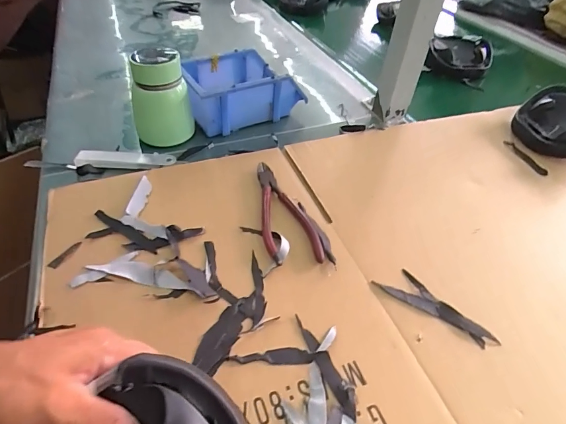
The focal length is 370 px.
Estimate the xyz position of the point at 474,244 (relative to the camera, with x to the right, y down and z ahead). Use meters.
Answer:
(0.210, 0.034, 0.424)

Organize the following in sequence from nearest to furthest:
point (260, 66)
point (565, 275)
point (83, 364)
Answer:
point (83, 364) → point (565, 275) → point (260, 66)

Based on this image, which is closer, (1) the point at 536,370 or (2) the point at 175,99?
(1) the point at 536,370

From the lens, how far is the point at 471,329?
13.69 inches

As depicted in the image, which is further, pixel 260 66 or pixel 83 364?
pixel 260 66

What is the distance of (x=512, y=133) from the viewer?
58.3 cm

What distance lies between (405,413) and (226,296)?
0.567 ft

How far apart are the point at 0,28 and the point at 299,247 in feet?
4.455

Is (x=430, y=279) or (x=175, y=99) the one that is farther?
(x=175, y=99)

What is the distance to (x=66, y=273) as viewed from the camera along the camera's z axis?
35.6 centimetres

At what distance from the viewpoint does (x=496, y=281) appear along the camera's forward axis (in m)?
0.388

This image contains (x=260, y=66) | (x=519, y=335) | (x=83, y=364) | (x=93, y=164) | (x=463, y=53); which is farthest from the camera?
(x=463, y=53)

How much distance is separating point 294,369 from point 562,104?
0.568 meters

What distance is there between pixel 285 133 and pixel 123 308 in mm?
349

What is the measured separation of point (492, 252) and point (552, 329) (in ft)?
0.292

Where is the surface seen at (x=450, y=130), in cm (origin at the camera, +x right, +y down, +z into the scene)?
(25.5, -12.6, 57.6)

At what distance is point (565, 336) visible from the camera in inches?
13.94

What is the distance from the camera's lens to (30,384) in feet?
0.650

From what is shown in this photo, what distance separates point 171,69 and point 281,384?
37.6 centimetres

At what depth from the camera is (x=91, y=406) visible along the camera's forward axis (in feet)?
0.688

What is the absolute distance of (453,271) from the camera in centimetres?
39.3

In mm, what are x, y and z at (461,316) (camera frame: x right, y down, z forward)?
(163, 94, 355)

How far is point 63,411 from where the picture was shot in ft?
0.659
